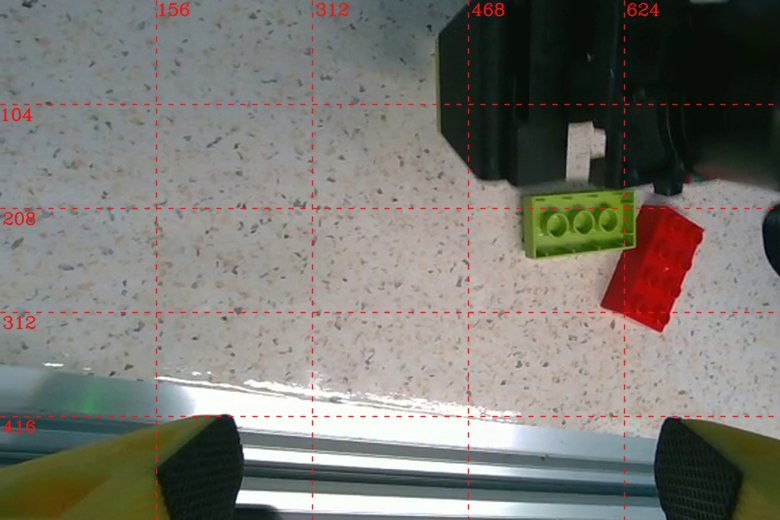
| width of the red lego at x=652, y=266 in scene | 3.5 cm |
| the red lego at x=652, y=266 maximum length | 6.4 cm |
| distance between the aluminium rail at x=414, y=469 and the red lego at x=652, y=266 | 16.5 cm |
